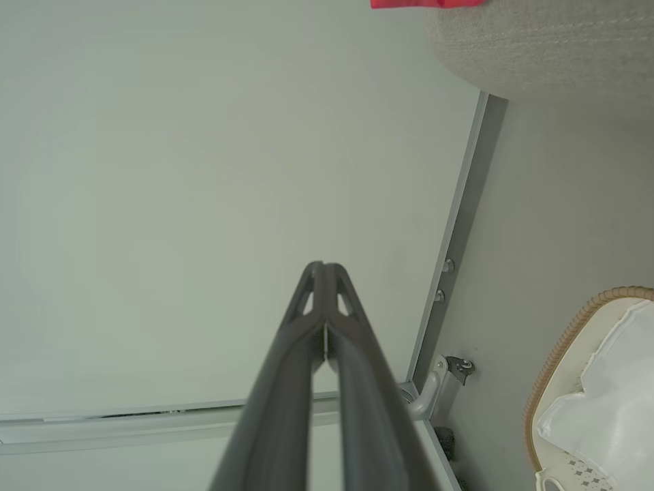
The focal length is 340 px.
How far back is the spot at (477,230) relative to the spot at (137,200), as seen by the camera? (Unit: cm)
Roughly 19 cm farther from the camera.

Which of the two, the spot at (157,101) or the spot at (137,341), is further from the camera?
The spot at (137,341).

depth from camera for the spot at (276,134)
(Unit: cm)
The camera is 66 cm from the spot at (276,134).

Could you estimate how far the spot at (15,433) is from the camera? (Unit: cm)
That's 80 cm.

